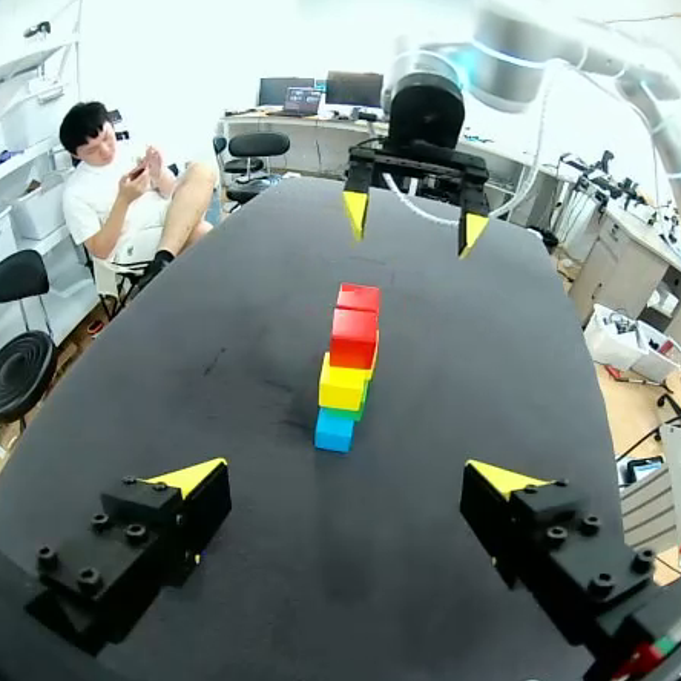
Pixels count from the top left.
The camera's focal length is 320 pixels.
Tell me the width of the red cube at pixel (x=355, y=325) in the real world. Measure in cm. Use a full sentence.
The real-world width of the red cube at pixel (x=355, y=325) is close to 2.9 cm.
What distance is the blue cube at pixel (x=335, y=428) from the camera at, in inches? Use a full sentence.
From the lens, the blue cube at pixel (x=335, y=428) is about 10.3 in away.
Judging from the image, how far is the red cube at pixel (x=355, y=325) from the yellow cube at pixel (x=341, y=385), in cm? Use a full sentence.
The actual distance between the red cube at pixel (x=355, y=325) and the yellow cube at pixel (x=341, y=385) is close to 4.2 cm.
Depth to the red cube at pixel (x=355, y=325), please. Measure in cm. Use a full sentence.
The red cube at pixel (x=355, y=325) appears at a camera distance of 21.9 cm.
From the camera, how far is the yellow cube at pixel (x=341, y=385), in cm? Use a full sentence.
The camera sees the yellow cube at pixel (x=341, y=385) at a depth of 22.0 cm.
